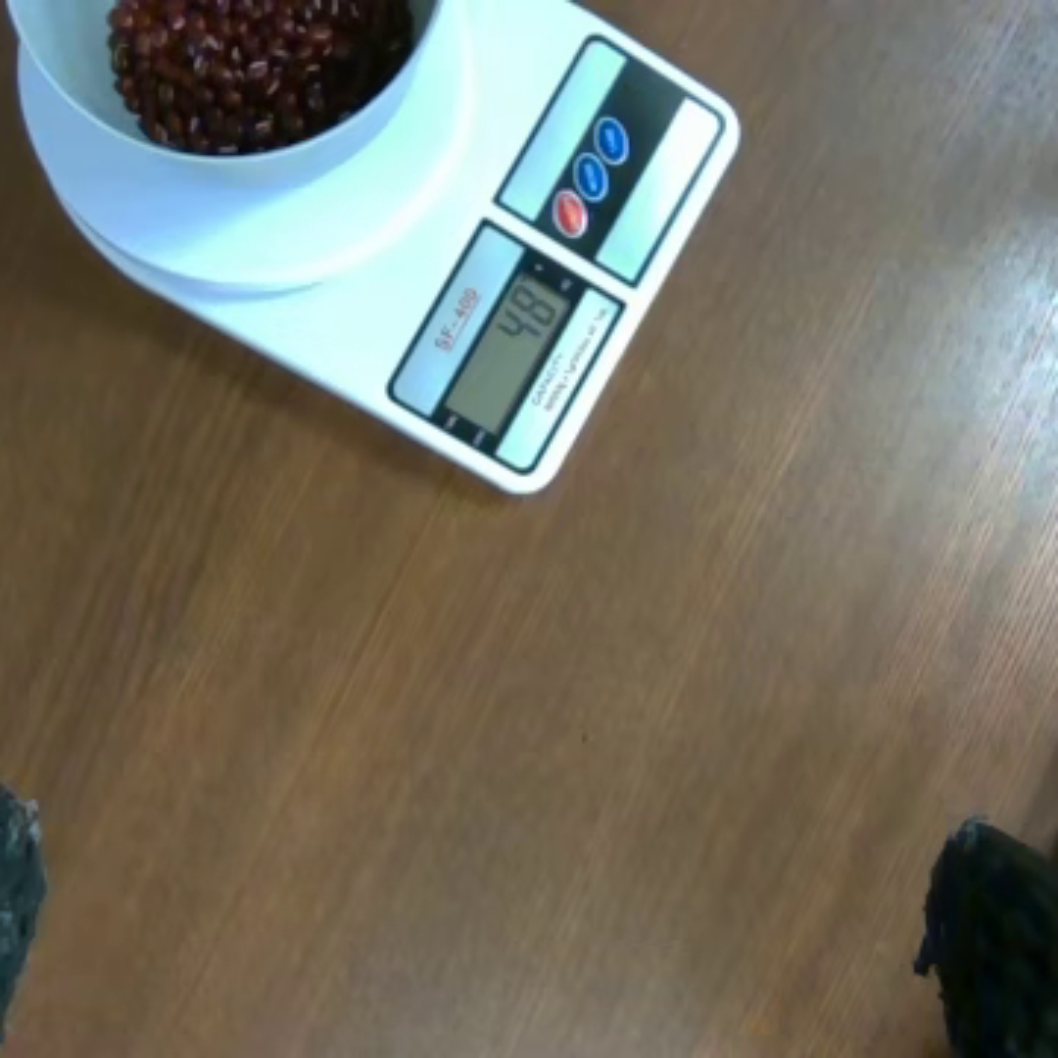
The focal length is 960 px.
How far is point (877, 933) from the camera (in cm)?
32.8
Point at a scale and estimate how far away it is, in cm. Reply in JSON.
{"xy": [445, 277], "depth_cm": 31.4}
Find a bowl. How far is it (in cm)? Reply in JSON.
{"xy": [77, 42], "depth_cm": 27.6}
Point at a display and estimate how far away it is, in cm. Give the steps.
Pixel: (530, 318)
Endpoints: (470, 419), (545, 289)
Apparent size = sqrt((545 - 470)**2 + (419 - 289)**2) = 150 px
True size ~ 5.0 cm
Distance = focal length * true size / apparent size = 960 * 5.0 / 150 = 32.0 cm
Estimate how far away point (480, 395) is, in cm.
31.6
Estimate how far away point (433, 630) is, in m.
0.330
